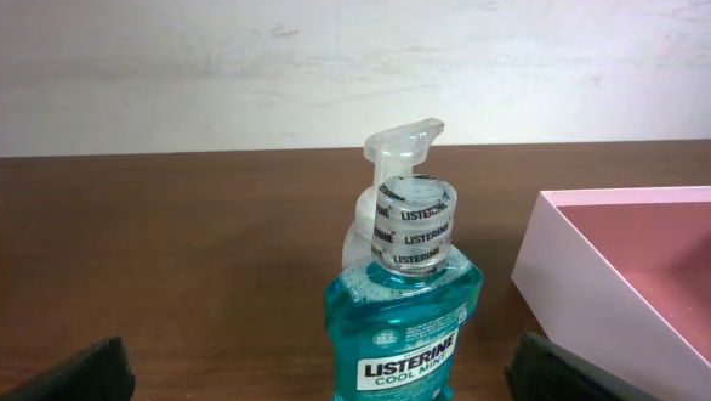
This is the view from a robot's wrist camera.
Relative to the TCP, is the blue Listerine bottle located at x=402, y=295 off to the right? yes
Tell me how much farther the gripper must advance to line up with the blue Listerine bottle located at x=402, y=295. 6.3 centimeters
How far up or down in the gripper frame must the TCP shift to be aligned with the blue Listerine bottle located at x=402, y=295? 3.1 centimeters down
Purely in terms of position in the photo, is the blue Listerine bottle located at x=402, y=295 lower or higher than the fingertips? higher
